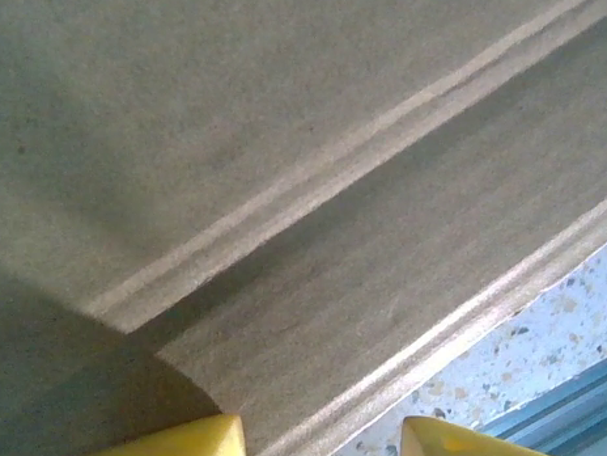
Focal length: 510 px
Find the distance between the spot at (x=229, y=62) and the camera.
77 millimeters
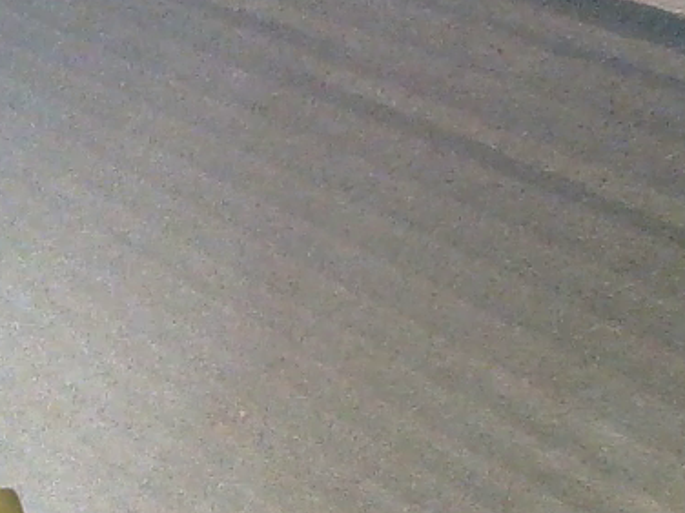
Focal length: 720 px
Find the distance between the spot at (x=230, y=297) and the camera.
128 millimeters
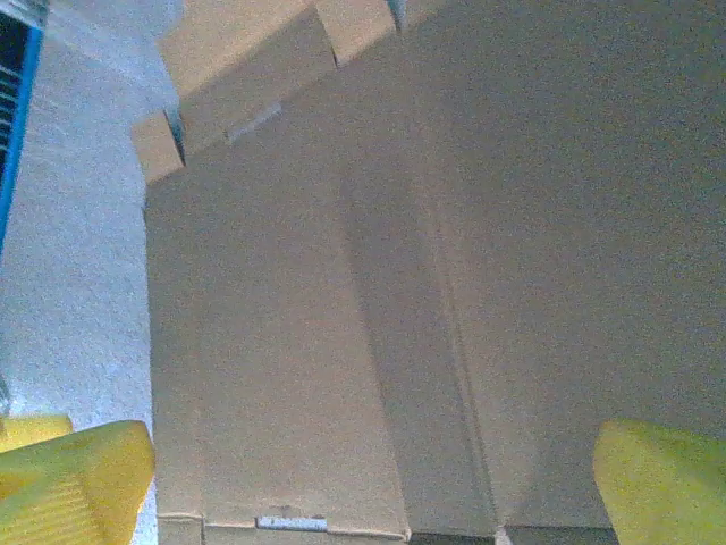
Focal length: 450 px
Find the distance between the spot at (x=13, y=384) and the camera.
509 millimeters
